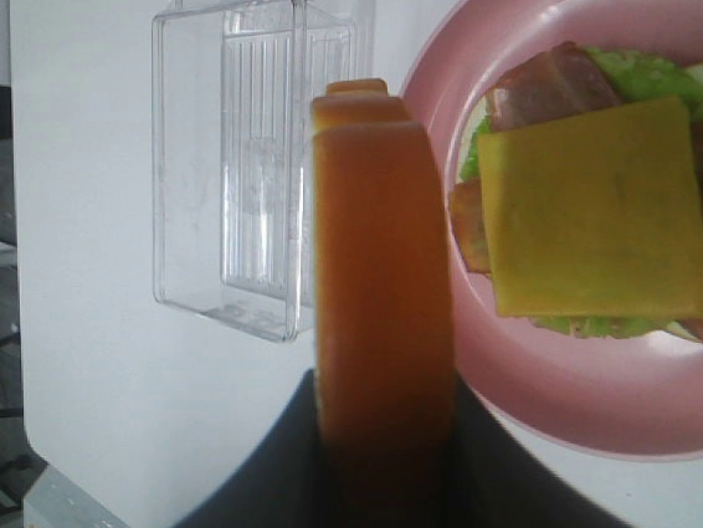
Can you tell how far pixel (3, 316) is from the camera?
240.8 centimeters

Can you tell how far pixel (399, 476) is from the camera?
8.6 centimeters

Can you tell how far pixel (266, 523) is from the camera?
7.1 centimeters

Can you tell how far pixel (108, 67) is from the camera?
53.2 centimeters

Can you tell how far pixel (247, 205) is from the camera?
43.0 centimeters

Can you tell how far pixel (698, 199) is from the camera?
21.3 centimeters

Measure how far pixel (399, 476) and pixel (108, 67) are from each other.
53.1 centimeters

